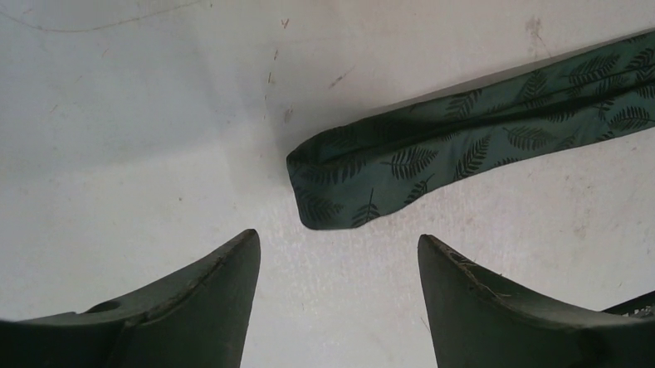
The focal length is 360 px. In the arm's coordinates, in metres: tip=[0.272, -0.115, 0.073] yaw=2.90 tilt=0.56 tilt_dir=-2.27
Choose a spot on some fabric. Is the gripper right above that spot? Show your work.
Fabric: pixel (608, 93)
Where the gripper would land: (322, 217)
Gap right in the image: about 0.205 m
Gap up in the image: about 0.049 m
Image right, in the arm's axes = (cos(yaw), sin(yaw)) = (cos(2.90), sin(2.90)) = (-0.971, 0.239)
Image up, in the arm's axes = (-sin(yaw), cos(yaw)) = (-0.239, -0.971)
Move = gap right * image right + gap up * image up = 0.205 * (-0.971, 0.239) + 0.049 * (-0.239, -0.971) = (-0.211, 0.001) m
Target = tip + move = (0.272, -0.115) + (-0.211, 0.001) = (0.061, -0.114) m
Distance to move = sqrt((-0.211)^2 + 0.001^2) = 0.211 m
Lined up (within 0.02 m)? 0.211 >= 0.02, so no
